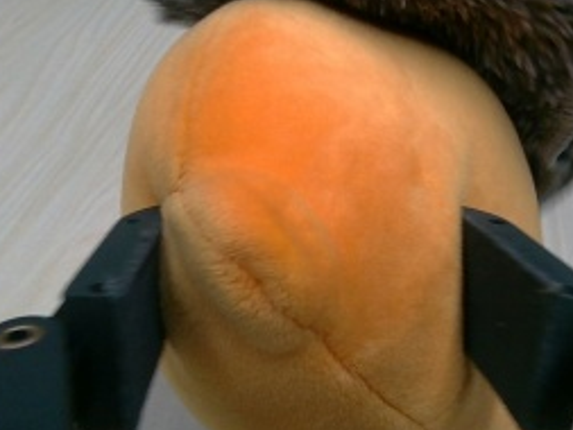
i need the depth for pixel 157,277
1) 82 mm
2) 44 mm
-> 1
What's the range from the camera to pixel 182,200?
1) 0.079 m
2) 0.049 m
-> 1
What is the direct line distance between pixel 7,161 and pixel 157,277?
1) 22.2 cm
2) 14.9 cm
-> 1
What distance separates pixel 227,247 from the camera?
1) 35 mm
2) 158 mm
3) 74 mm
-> 3
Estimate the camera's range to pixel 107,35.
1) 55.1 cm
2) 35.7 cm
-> 2
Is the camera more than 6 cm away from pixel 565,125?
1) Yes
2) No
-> 1
